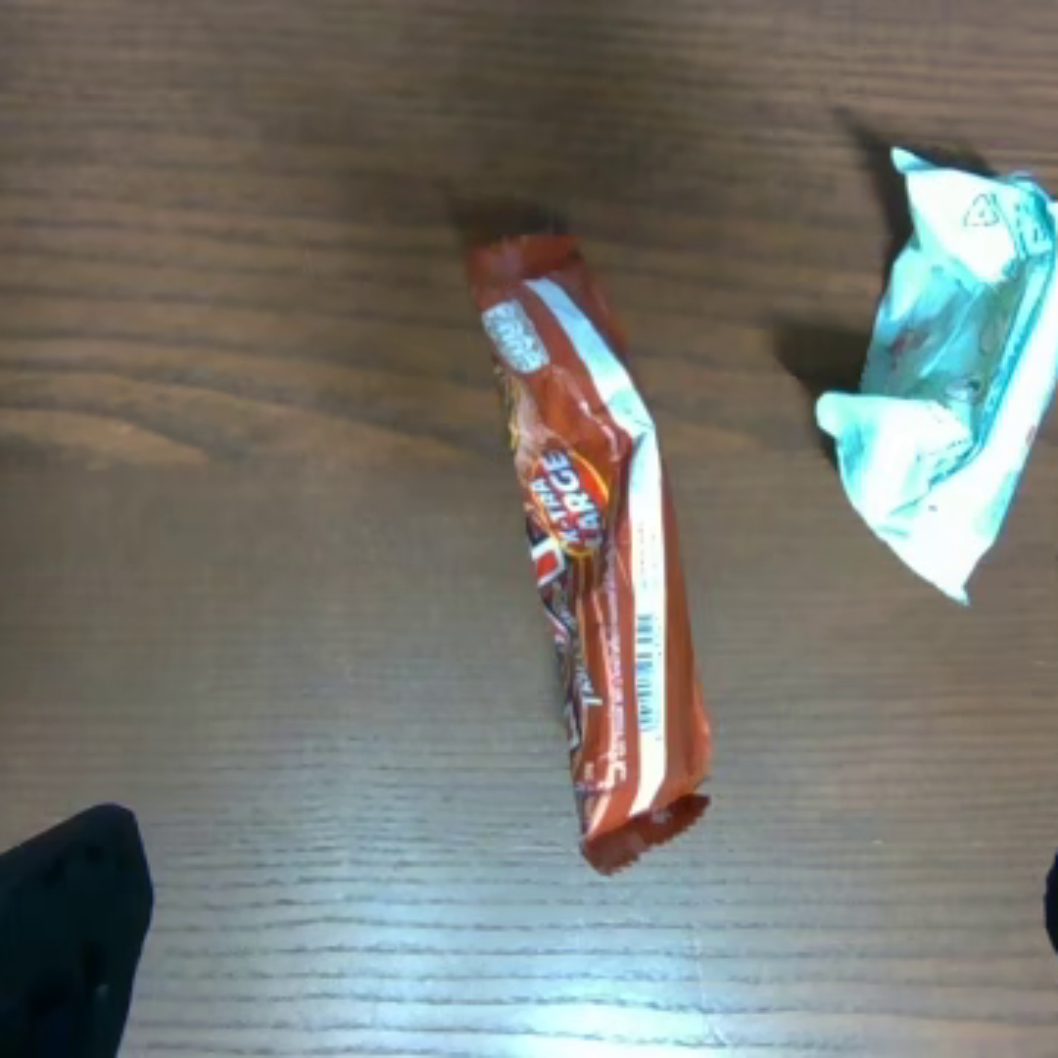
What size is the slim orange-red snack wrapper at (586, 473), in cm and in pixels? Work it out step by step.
True span ≈ 16.7 cm
Endpoints: (539, 236), (660, 841)
Apparent span = √((660 - 539)² + (841 - 236)²) = 617 px
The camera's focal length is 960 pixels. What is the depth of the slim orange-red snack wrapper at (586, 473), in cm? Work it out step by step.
Distance = focal length · true span / apparent span = 960 · 16.7 / 617 = 26.0 cm
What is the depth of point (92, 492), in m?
0.270
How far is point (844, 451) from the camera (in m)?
0.261
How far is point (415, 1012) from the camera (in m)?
0.274
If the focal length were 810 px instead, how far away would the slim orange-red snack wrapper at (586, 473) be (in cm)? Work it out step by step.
Distance = focal length · true span / apparent span = 810 · 16.7 / 617 = 21.9 cm
